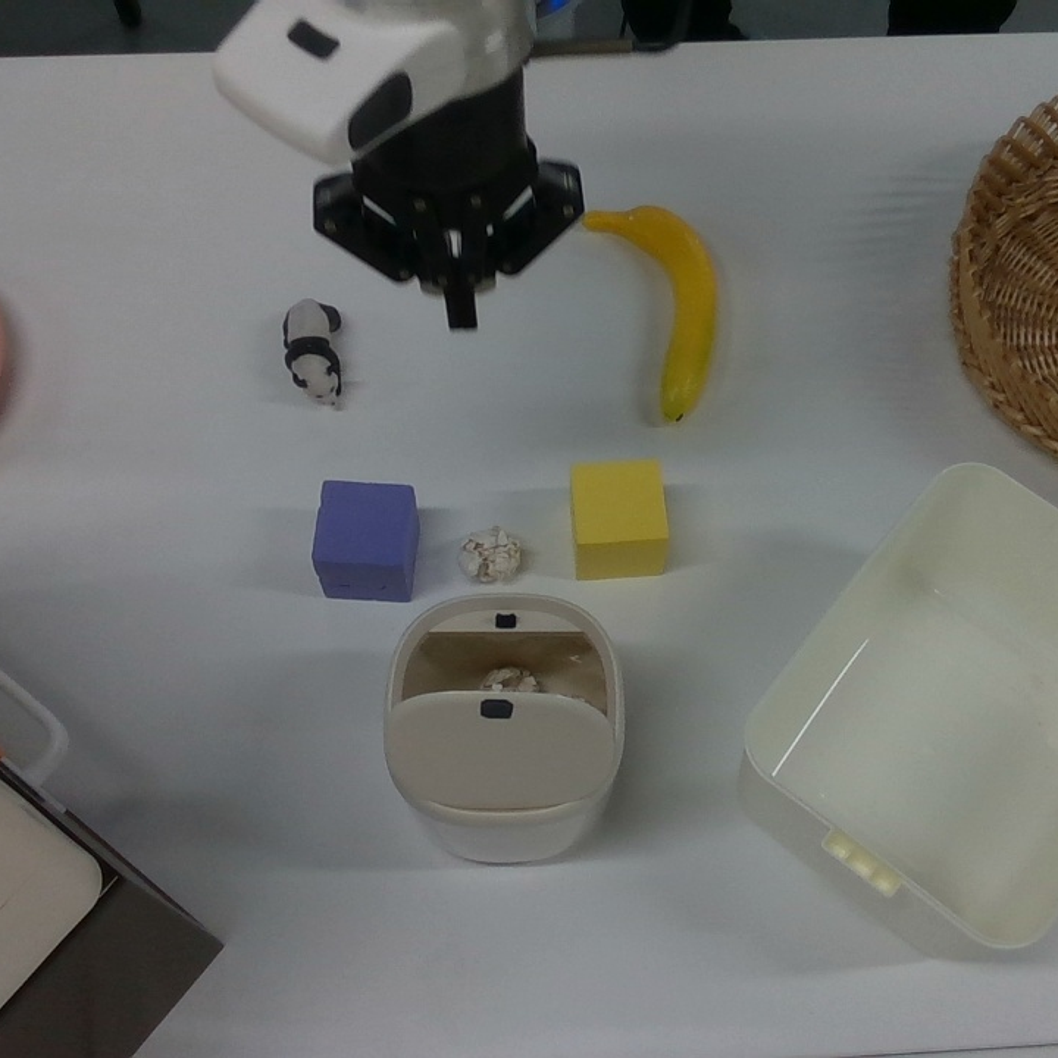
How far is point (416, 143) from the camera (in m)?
0.533
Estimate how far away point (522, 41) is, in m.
0.509
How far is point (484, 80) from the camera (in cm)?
50.5
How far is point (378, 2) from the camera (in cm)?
46.7
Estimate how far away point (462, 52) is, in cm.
48.8
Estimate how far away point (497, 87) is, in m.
0.526
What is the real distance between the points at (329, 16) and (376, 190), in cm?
11.6
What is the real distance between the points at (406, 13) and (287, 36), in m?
0.046
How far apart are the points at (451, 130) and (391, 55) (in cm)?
6.2
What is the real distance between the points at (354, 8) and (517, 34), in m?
0.064
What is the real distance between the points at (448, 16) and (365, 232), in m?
0.158
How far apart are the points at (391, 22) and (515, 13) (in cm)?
5.0
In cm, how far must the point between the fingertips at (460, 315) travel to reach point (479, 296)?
2.6
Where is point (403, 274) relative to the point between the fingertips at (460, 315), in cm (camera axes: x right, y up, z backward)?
-2.2, 1.1, 5.2
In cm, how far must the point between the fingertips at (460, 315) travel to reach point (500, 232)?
5.9
